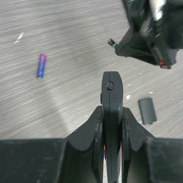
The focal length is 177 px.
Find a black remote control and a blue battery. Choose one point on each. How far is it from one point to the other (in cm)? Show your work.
Black remote control: pixel (112, 88), depth ≈ 11.1 cm
Blue battery: pixel (41, 66), depth ≈ 31.6 cm
Difference across the image ≈ 13.6 cm
Depth difference = 31.6 − 11.1 = 20.5 cm
Total distance = √(difference across the image² + depth difference²) = √(13.6² + 20.5²) = 24.6 cm
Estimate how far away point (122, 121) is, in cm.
10.7
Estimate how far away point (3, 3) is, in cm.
31.0
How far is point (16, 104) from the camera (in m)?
0.292
